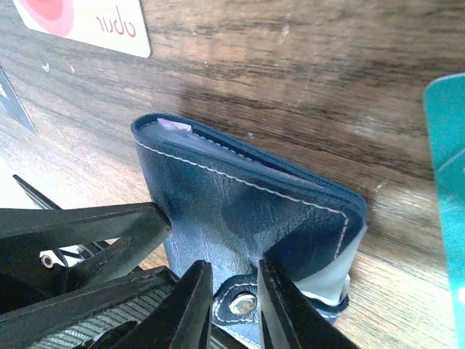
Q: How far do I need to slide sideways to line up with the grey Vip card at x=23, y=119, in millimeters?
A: The arm's lateral step to align the jaws with the grey Vip card at x=23, y=119 is 173 mm to the left.
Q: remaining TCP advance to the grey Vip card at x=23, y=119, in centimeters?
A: Ignoring sideways offset, the grey Vip card at x=23, y=119 is ahead of the fingertips along the gripper's pointing direction by 15.3 cm.
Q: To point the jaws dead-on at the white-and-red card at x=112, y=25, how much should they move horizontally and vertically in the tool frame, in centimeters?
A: Aligning the claw with the white-and-red card at x=112, y=25 in the end effector's frame takes 4.1 cm to the left and 7.7 cm up.
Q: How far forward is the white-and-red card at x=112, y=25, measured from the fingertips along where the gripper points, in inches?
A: Moving straight along its axis, the tool tip reaches the level of the white-and-red card at x=112, y=25 after 1.3 in.
